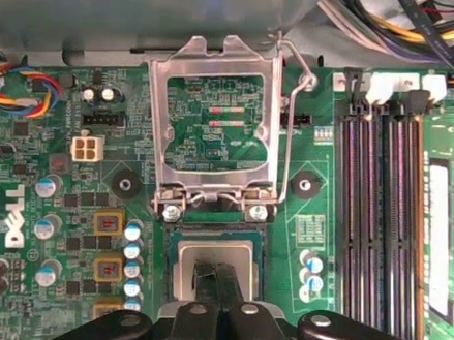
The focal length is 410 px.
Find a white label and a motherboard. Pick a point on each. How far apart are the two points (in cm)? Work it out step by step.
White label: at (439, 177), depth ≈ 15.2 cm
Motherboard: at (53, 228), depth ≈ 16.4 cm
Difference across the image ≈ 15.0 cm
Depth difference = 16.4 - 15.2 = 1.2 cm
Total distance = √(difference across the image² + depth difference²) = √(15.0² + 1.2²) = 15.0 cm
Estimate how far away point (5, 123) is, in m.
0.17
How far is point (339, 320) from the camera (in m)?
0.10
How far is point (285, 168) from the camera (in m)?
0.17
